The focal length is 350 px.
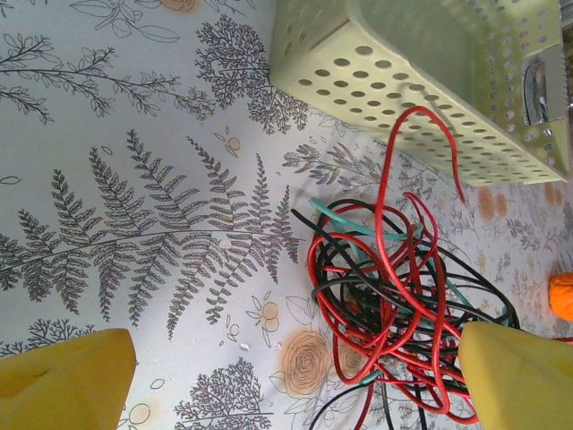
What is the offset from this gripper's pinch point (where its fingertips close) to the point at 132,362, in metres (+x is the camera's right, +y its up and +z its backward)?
(-0.045, -0.006, -0.001)

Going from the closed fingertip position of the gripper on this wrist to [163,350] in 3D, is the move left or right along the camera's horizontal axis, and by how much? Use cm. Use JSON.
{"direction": "left", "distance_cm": 6.3}

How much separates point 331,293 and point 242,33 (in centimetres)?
16.9

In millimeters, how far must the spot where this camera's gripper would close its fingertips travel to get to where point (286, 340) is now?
123

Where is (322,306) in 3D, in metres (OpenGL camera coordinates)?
(0.021, -0.057, -0.217)

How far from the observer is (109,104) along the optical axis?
163mm

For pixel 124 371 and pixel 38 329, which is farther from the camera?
pixel 38 329

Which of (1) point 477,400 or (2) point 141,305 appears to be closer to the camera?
(1) point 477,400

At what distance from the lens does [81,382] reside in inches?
2.89

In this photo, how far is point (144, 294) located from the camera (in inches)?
6.47

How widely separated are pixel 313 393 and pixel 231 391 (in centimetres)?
6.0

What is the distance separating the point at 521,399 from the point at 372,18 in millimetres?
300

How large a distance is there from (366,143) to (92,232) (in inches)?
7.90

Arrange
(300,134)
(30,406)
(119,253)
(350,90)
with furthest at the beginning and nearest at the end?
(300,134)
(350,90)
(119,253)
(30,406)

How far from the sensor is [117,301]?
0.515ft

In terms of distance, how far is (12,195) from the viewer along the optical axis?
0.453 feet

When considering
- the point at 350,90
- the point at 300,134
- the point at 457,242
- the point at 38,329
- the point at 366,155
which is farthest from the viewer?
the point at 457,242

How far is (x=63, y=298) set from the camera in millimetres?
145

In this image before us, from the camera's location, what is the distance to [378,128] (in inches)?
10.13

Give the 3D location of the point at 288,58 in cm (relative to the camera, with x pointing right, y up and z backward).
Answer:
(0.0, 9.1, -20.1)

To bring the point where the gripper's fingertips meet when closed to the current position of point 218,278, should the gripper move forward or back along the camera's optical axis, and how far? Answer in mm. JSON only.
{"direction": "forward", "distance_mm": 94}

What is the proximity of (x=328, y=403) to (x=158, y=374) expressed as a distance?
0.116 metres

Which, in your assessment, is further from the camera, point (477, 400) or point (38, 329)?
point (38, 329)

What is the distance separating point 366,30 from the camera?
0.507 feet

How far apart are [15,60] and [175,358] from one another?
0.487ft

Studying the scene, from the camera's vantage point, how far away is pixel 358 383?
24.0 cm

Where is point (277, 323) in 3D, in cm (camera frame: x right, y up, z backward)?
(-0.7, -6.4, -20.7)
